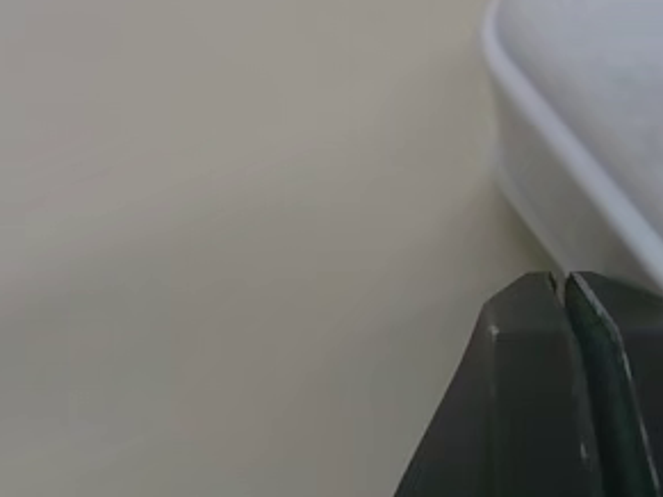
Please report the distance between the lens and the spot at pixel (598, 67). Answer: It's roughly 8.9 centimetres from the lens.
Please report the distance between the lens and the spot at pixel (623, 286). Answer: It's roughly 7.6 centimetres from the lens.
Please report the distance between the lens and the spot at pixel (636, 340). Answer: It's roughly 6.7 centimetres from the lens.
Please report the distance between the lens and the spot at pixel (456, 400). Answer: It's roughly 7.0 centimetres from the lens.
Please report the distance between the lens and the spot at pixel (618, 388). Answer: It's roughly 6.4 centimetres from the lens.
